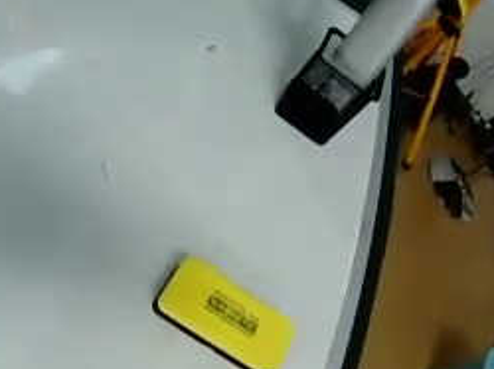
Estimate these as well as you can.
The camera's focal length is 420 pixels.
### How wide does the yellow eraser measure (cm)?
Approx. 5.2 centimetres.

